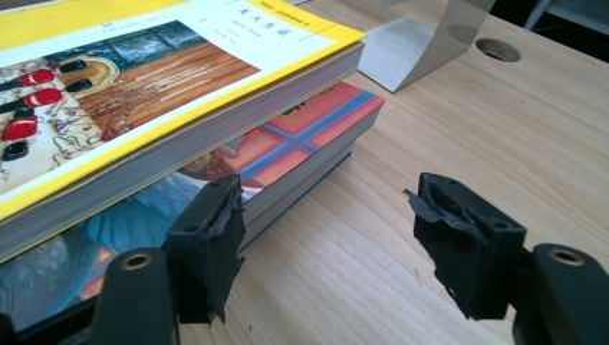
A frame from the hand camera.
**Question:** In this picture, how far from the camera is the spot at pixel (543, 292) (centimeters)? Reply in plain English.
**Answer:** The distance between the lens and the spot at pixel (543, 292) is 5.8 centimeters.

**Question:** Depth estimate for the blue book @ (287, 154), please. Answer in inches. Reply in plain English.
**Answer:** The camera is separated from the blue book @ (287, 154) by 5.5 inches.

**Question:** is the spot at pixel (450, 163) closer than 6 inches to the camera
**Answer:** no

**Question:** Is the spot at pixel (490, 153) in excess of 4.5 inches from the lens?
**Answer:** yes

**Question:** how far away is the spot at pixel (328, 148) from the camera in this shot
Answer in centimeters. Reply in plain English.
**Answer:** The spot at pixel (328, 148) has a depth from the camera of 15.2 centimeters.

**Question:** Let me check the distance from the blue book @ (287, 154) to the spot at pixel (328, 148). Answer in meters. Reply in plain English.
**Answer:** The blue book @ (287, 154) and the spot at pixel (328, 148) are 0.023 meters apart.

